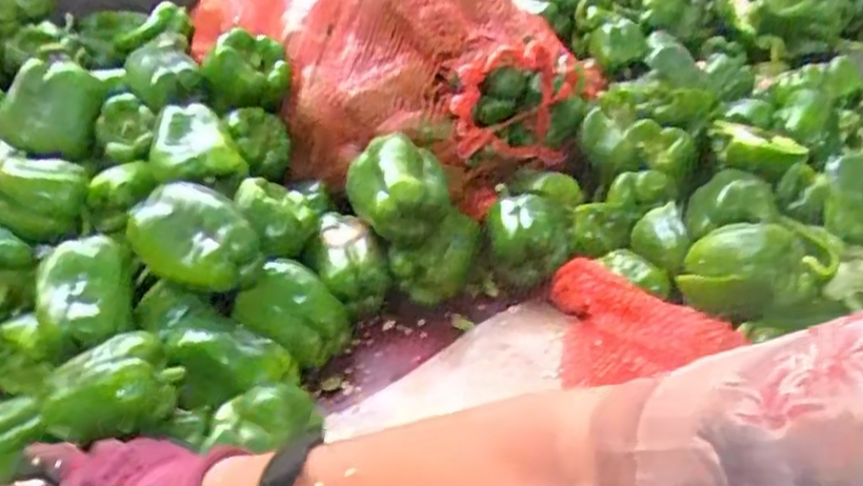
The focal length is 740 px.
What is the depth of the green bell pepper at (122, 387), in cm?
58.1
